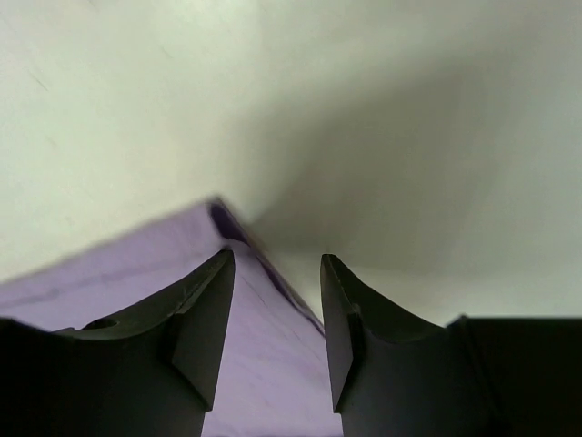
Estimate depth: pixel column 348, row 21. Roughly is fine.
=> 0.10 m.
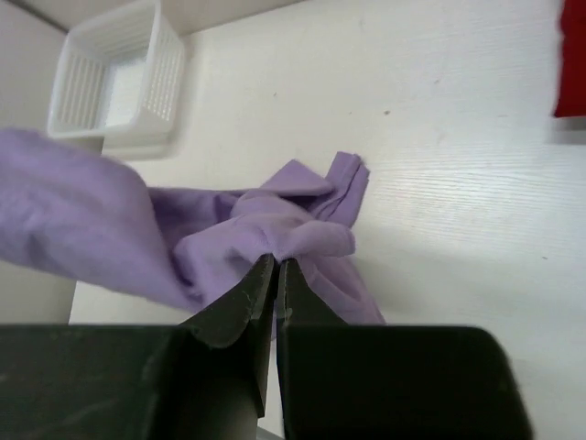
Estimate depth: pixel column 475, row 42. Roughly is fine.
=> 0.46 m.
